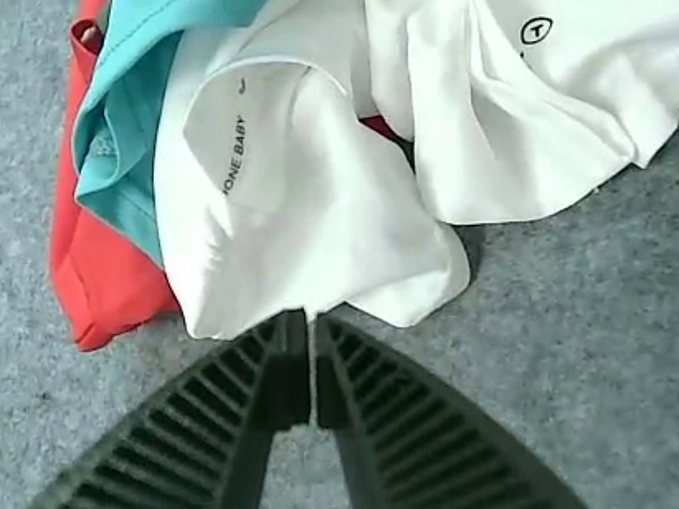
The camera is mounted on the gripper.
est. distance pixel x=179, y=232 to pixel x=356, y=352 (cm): 12
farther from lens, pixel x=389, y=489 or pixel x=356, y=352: pixel x=356, y=352
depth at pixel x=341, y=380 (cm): 11
